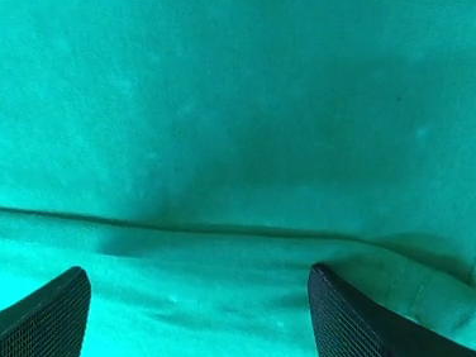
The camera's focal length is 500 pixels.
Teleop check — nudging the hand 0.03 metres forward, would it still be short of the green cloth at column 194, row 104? Nope.
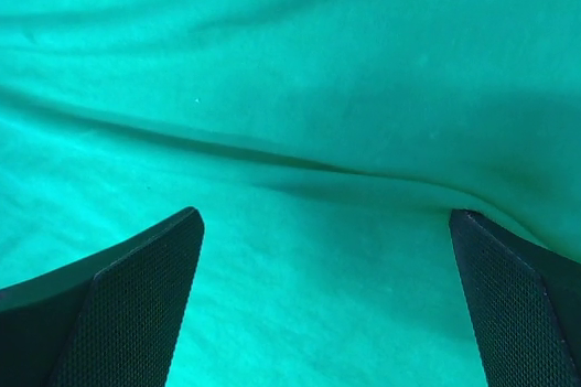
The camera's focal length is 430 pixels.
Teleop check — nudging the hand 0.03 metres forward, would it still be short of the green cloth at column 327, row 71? Yep.
